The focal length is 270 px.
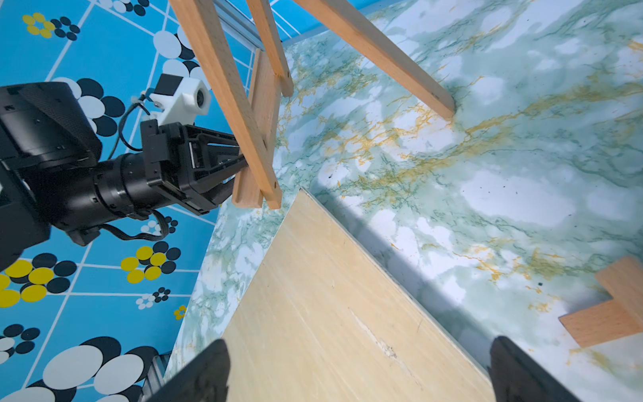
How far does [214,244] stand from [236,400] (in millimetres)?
286

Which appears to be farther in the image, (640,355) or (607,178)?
(607,178)

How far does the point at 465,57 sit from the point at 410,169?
12.7 cm

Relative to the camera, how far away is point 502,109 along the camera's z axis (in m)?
0.232

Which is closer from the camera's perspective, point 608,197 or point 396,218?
point 608,197

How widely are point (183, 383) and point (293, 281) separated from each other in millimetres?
275

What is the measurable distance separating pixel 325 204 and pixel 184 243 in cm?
41.9

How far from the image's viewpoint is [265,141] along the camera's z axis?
293 mm

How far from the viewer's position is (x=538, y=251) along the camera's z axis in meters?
0.186

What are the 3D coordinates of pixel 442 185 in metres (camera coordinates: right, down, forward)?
(0.122, -0.014, 0.255)

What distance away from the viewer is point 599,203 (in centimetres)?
16.8

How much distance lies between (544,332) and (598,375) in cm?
3.3

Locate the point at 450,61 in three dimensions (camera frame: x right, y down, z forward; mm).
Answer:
(146, -147, 285)

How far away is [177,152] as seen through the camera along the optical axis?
28.4cm

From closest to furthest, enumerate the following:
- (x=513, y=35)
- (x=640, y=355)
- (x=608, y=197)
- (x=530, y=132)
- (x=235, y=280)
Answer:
(x=640, y=355)
(x=608, y=197)
(x=530, y=132)
(x=513, y=35)
(x=235, y=280)

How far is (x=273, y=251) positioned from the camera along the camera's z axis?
0.401 m

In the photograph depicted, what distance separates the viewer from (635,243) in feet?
0.493

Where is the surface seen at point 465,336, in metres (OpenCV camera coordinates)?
(0.119, 0.104, 0.207)

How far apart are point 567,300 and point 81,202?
1.364 feet

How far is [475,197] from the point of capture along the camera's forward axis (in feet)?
0.752

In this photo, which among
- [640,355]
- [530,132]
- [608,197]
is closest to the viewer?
[640,355]

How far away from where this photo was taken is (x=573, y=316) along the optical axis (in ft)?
0.500

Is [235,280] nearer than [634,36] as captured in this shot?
No
